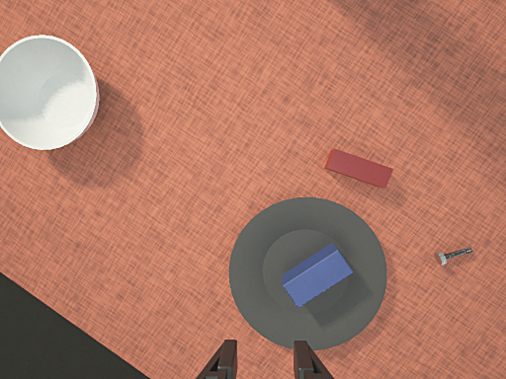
Q1. Estimate the camera's range to the block at (316, 274). Use a full sentence.
A1. The block at (316, 274) appears at a camera distance of 307 millimeters.

Q2. The spot at pixel (499, 197) closer than 600 millimeters to the lens?
A2. yes

Q3. How far is it from the bowl at (47, 92) over to the block at (316, 274)? Use a full sentence.
A3. Measured in 3D, the distance from the bowl at (47, 92) to the block at (316, 274) is 374 millimeters.

Q4. How far off is the spot at pixel (505, 106) from whoever took this picture? Use a full sentence.
A4. From where the picture was taken, the spot at pixel (505, 106) is about 320 millimeters away.

Q5. Find the depth of the plate at (289, 247). Use a full sentence.
A5. The camera sees the plate at (289, 247) at a depth of 342 millimeters.

Q6. Let me check the distance from the bolt at (444, 258) to the spot at pixel (173, 364). Use a full sentence.
A6. Going straight from the bolt at (444, 258) to the spot at pixel (173, 364) covers 338 millimeters.

